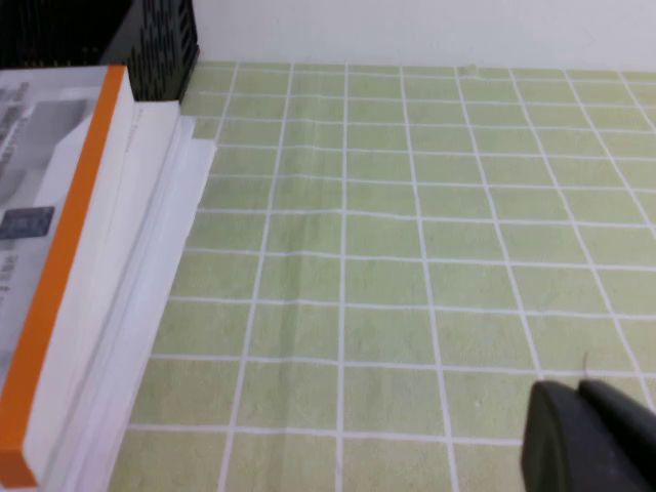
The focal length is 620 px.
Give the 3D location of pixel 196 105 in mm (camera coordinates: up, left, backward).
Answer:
(103, 86, -431)

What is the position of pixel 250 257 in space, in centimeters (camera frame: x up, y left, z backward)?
(-0.2, 3.6, -32.4)

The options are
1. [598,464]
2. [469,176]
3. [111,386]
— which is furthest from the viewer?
[469,176]

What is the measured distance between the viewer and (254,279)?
0.312 m

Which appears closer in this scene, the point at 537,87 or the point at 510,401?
the point at 510,401

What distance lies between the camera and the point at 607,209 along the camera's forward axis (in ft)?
1.180

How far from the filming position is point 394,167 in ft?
1.260

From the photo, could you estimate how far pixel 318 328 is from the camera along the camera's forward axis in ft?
0.954

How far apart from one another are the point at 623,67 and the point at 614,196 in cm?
16.7

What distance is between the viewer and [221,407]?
0.259 meters

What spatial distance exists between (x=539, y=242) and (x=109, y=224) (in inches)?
9.13

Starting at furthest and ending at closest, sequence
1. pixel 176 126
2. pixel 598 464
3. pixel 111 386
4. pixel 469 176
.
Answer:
pixel 469 176 > pixel 176 126 > pixel 111 386 > pixel 598 464

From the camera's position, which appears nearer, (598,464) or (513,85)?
(598,464)

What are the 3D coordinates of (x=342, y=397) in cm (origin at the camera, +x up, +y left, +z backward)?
(-6.2, -1.0, -26.4)

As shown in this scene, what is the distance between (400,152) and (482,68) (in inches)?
5.34

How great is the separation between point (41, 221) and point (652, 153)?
372mm

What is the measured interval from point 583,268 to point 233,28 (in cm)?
30.8

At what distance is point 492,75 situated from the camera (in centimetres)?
47.2

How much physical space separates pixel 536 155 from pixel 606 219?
0.067 m

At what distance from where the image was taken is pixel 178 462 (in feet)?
0.792

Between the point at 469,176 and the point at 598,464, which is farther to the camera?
the point at 469,176

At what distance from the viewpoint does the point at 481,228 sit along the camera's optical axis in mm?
345

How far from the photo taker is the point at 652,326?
298 millimetres
